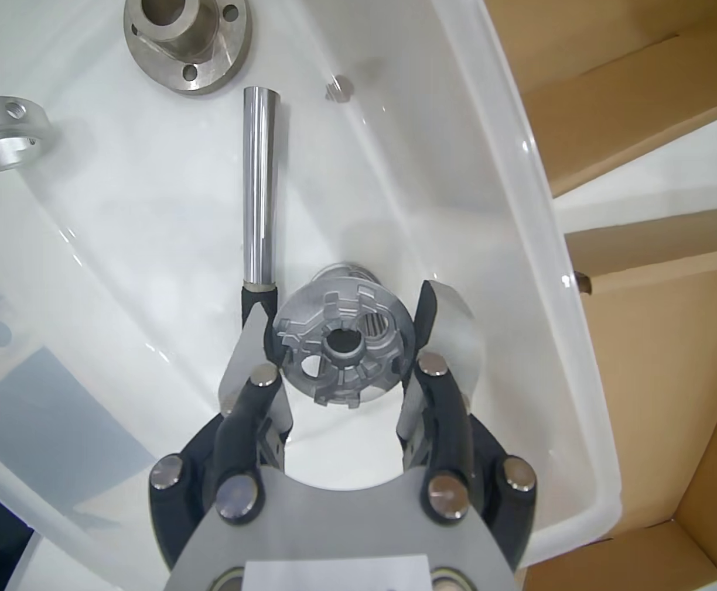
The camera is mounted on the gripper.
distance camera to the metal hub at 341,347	10 centimeters
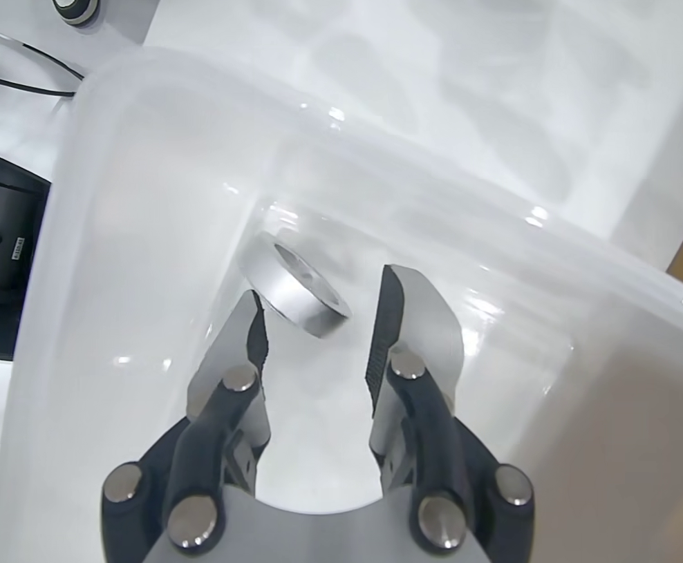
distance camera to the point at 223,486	6 centimeters
